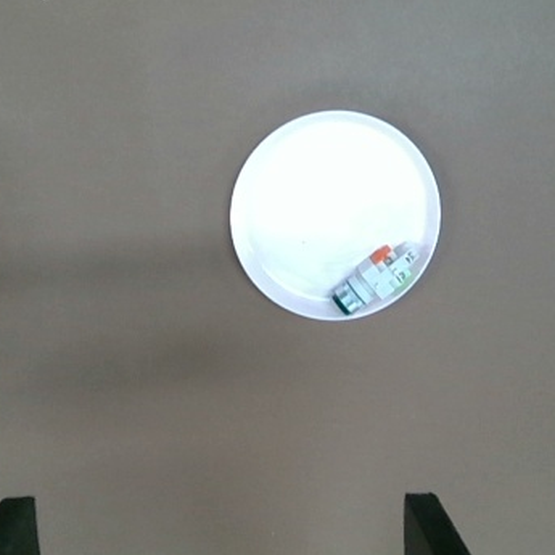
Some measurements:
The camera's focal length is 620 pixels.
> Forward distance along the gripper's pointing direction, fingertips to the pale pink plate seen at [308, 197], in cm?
Around 40.8 cm.
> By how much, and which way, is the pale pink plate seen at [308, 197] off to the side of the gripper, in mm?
55 mm to the right.
